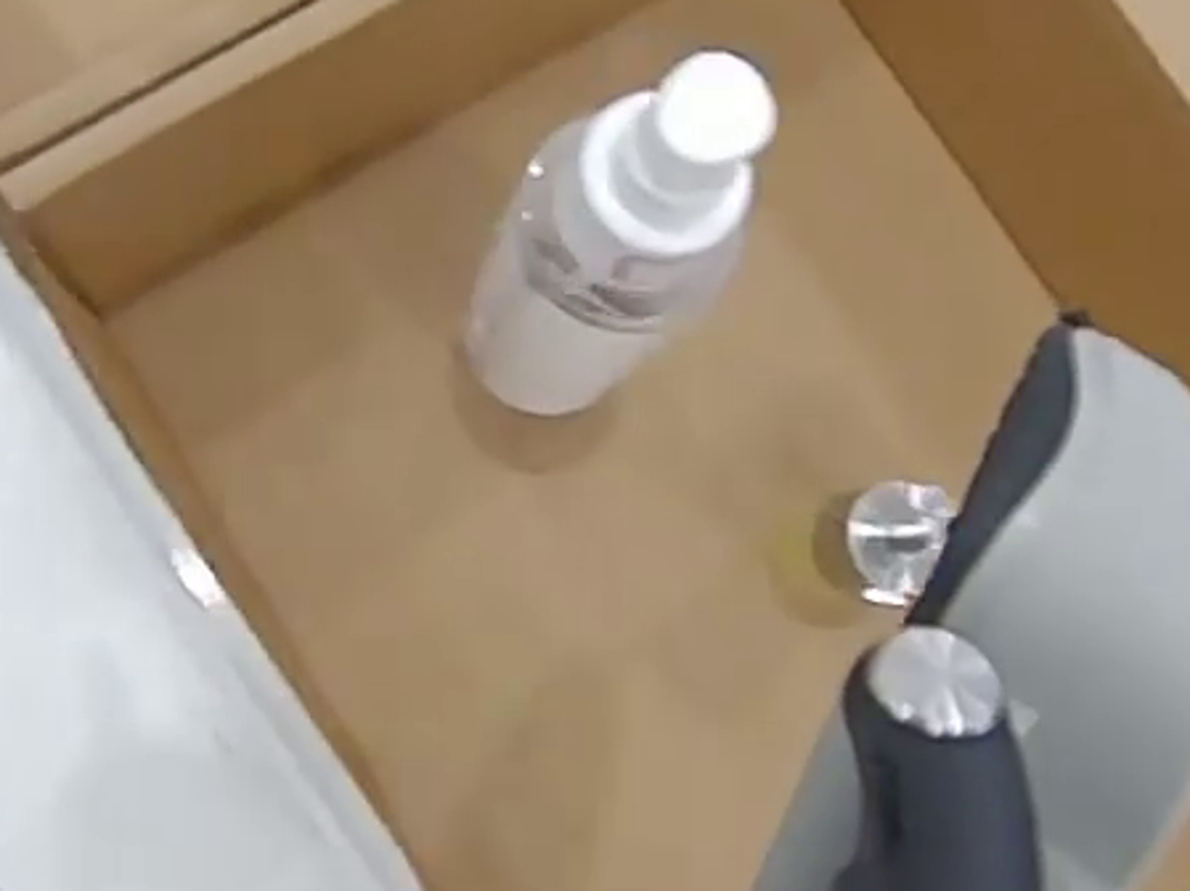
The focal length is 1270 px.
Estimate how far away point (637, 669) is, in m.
0.29
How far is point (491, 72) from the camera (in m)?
0.30
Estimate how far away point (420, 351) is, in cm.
29.8
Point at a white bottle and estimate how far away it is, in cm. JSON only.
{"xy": [626, 213], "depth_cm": 18.7}
